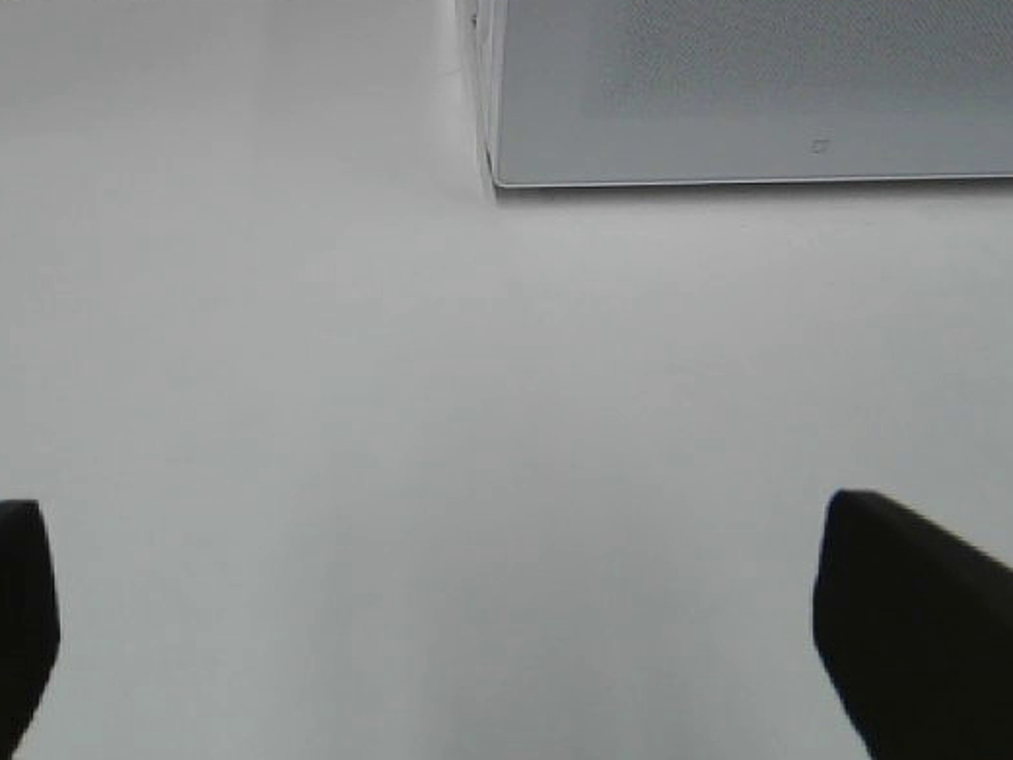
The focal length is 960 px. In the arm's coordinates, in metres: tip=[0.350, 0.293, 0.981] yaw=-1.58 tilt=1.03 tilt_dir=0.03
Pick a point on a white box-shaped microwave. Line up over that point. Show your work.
White box-shaped microwave: at (757, 39)
Going straight down, the gripper lands: below the image
Gap right in the image ~ 0.142 m
Gap up in the image ~ 0.334 m
Image right, in the arm's axes = (cos(yaw), sin(yaw)) = (cos(-1.58), sin(-1.58)) = (-0.009, -1.000)
Image up, in the arm's axes = (-sin(yaw), cos(yaw)) = (1.000, -0.009)
Move = gap right * image right + gap up * image up = 0.142 * (-0.009, -1.000) + 0.334 * (1.000, -0.009) = (0.333, -0.145) m
Target = tip + move = (0.350, 0.293) + (0.333, -0.145) = (0.683, 0.148) m
Distance to move = sqrt(0.333**2 + (-0.145)**2) = 0.363 m
Lined up before moving (within 0.02 m)? 0.363 >= 0.02, so no
